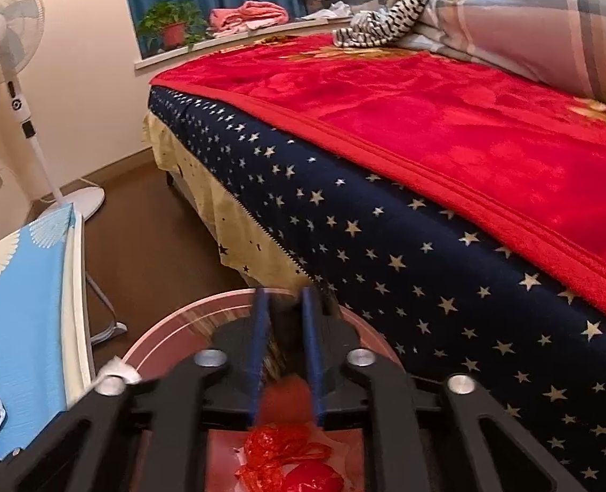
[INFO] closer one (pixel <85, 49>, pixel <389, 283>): pixel <389, 283>
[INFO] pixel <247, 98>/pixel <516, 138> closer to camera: pixel <516, 138>
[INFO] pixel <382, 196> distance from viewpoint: 7.8in
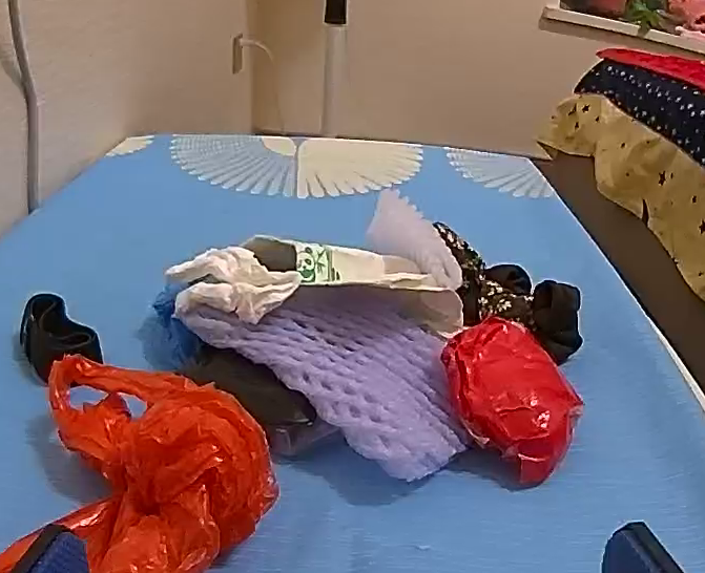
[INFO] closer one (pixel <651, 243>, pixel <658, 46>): pixel <651, 243>
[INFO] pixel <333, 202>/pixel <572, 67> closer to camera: pixel <333, 202>
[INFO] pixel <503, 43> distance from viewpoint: 62.9in
